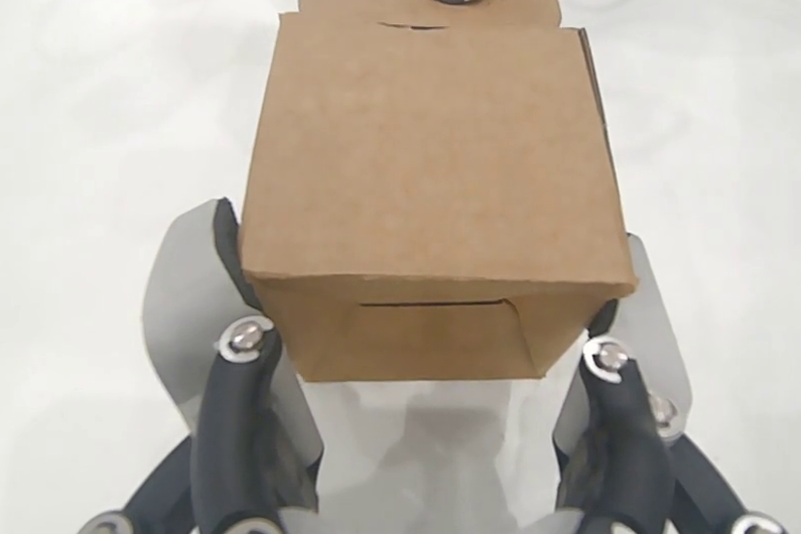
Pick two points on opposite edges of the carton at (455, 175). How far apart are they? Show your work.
Physical span ≈ 7.8 cm
Edges: (248, 178), (616, 174)
Span in the image = √((616 - 248)² + (178 - 174)²) = 368 px
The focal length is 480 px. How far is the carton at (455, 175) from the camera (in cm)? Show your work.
Distance = focal length × physical span / span in the image = 480 × 7.8 / 368 = 10.2 cm
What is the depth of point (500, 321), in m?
0.104
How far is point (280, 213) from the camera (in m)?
0.094
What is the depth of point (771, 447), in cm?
15.5
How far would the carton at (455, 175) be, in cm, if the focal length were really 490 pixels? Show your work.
Distance = focal length × physical span / span in the image = 490 × 7.8 / 368 = 10.4 cm
